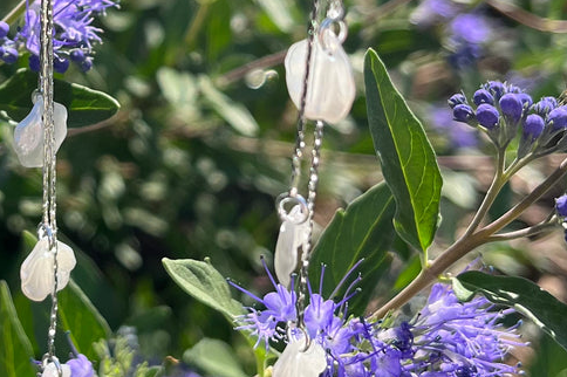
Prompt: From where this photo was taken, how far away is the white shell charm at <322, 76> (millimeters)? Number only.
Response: 214

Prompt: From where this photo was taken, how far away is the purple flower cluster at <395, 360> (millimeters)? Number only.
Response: 203

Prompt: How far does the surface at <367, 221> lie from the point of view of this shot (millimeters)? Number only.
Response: 231

